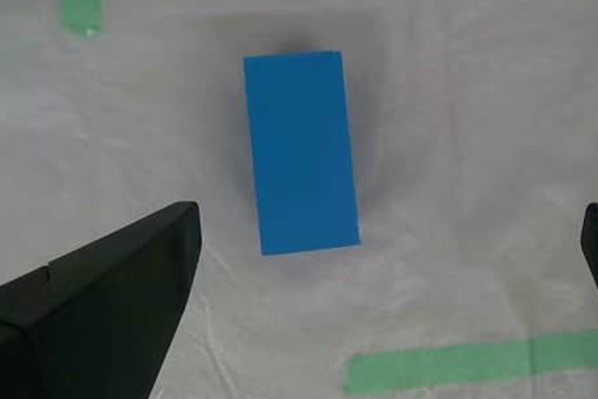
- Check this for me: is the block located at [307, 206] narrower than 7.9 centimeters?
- Yes.
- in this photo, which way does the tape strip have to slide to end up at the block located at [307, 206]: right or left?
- Left.
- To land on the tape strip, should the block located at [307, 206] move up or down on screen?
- Down.
